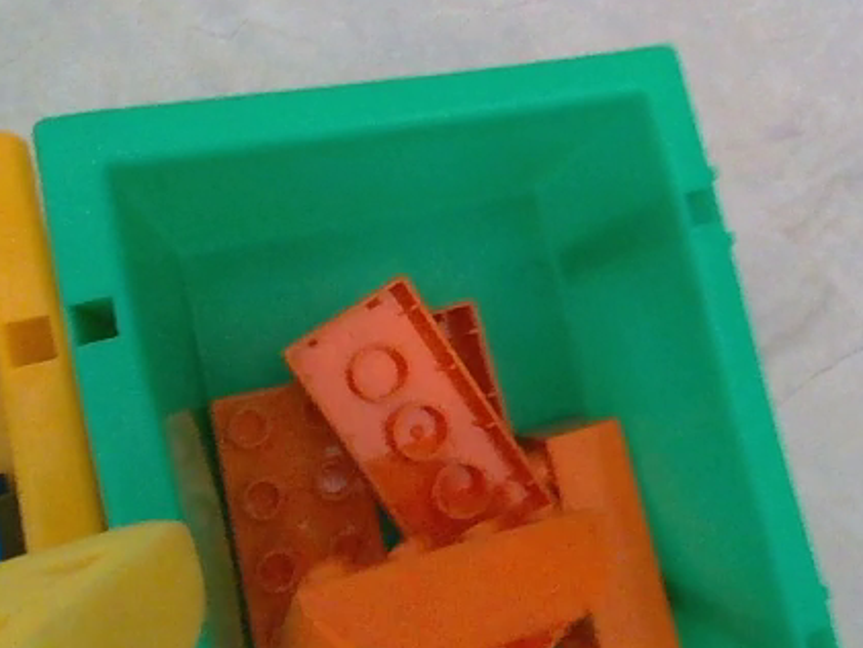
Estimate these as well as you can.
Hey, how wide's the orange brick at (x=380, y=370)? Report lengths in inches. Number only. 1.2
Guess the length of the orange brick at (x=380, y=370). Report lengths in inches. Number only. 2.2
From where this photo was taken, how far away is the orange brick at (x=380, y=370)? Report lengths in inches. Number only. 6.9
